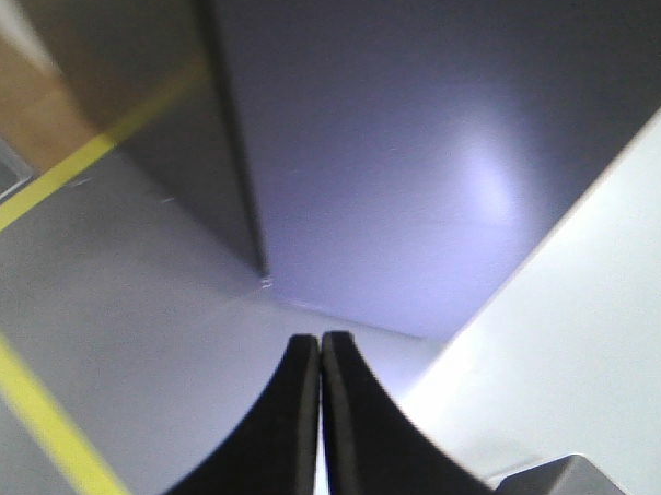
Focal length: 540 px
deeper object, the spot at pixel (x=239, y=65) vs the spot at pixel (x=85, y=287): The spot at pixel (x=85, y=287)
more distant: the spot at pixel (x=72, y=204) or the spot at pixel (x=459, y=103): The spot at pixel (x=72, y=204)
distance between the spot at pixel (x=553, y=270) and the spot at pixel (x=19, y=363): 113.7 centimetres
estimated depth of the spot at pixel (x=32, y=368): 110.0 centimetres
the spot at pixel (x=553, y=270) distance from viewpoint: 119.5 centimetres
camera depth of the spot at pixel (x=19, y=363): 110.3 centimetres
dist the spot at pixel (x=459, y=103) to the spot at pixel (x=32, y=368): 104.1 centimetres
